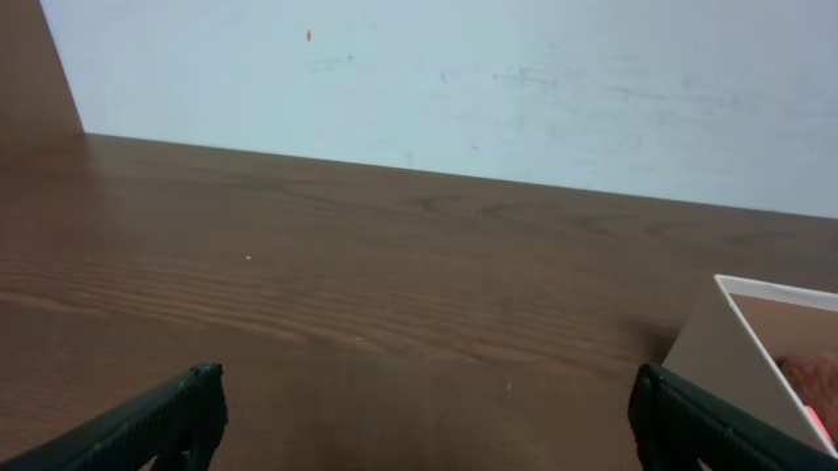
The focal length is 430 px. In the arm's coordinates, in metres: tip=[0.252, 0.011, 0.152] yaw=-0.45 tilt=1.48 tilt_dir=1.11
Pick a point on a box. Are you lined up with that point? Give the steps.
Box: at (761, 321)
Going straight down, the gripper lands: below the image
Offset right in the image ~ 0.225 m
Offset up in the image ~ 0.136 m
Image right, in the arm's axes = (cos(yaw), sin(yaw)) = (cos(-0.45), sin(-0.45)) = (0.900, -0.435)
Image up, in the arm's axes = (-sin(yaw), cos(yaw)) = (0.435, 0.900)
Move = offset right * image right + offset up * image up = 0.225 * (0.900, -0.435) + 0.136 * (0.435, 0.900) = (0.262, 0.025) m
New position = tip + move = (0.252, 0.011) + (0.262, 0.025) = (0.514, 0.036) m
Length of the move = sqrt(0.262**2 + 0.025**2) = 0.263 m
Lined up (within 0.02 m)? 0.263 >= 0.02, so no
